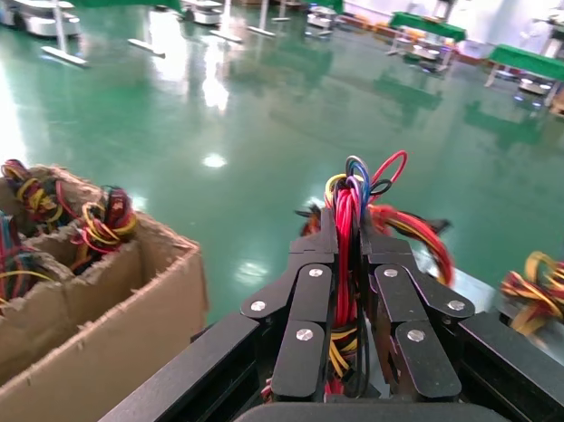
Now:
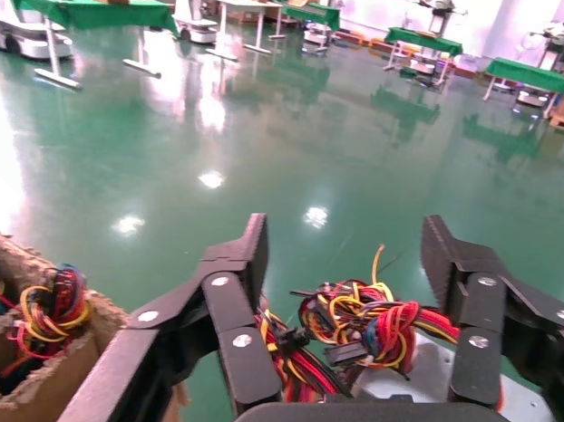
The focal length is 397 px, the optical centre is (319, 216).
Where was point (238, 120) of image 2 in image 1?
[242, 102]
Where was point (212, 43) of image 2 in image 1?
[216, 25]
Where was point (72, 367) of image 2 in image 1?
[123, 263]
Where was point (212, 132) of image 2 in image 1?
[216, 113]
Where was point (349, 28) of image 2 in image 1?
[353, 12]
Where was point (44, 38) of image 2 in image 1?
[52, 16]
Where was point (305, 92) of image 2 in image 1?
[308, 76]
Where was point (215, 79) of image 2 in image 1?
[219, 60]
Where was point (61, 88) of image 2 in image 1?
[68, 66]
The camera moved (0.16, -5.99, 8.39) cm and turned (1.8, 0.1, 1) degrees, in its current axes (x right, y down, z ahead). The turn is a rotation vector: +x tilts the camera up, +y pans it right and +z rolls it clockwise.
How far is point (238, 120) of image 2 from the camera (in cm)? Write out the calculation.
Same point in image 1: (242, 102)
Lens distortion: small
Corrected for the turn = (242, 102) rotated by (-1.8, -0.1, -1) degrees = (240, 117)
Disparity in y = 117 − 120 = -3 px, too small to triangulate
Depth by eye ≈ 317.6 cm
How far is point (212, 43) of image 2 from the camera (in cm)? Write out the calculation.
Same point in image 1: (216, 25)
Lens distortion: small
Corrected for the turn = (216, 25) rotated by (-1.8, -0.1, -1) degrees = (214, 42)
Disparity in x = 214 − 212 = 2 px, too small to triangulate
Depth by eye ≈ 518.1 cm
